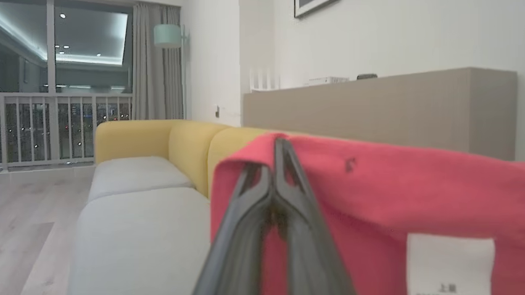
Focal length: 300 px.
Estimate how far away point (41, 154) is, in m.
3.417
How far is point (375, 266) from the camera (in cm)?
10.3
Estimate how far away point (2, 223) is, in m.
2.047
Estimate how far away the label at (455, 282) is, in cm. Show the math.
True size ≈ 2.6 cm
Endpoints: (407, 282), (490, 282)
Size in the image = 490 - 407 = 83 px
Distance = focal length · true size / size in the image = 300 · 2.6 / 83 = 9.4 cm
